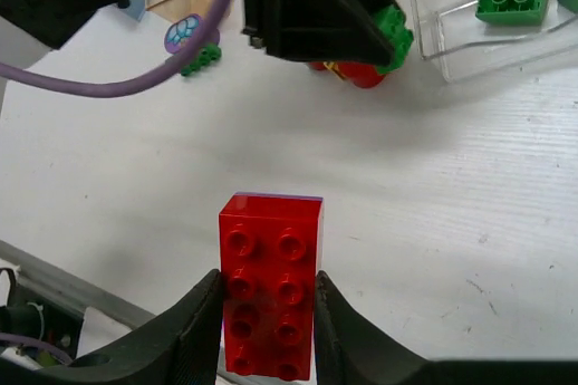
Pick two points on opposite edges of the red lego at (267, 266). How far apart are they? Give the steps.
Real size ≈ 6.3 cm
Edges: (263, 374), (271, 196)
Size in pixels = √((271 - 263)² + (374 - 196)²) = 178 px
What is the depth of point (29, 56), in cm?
29.4
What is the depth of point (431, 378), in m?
0.038
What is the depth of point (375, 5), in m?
0.307
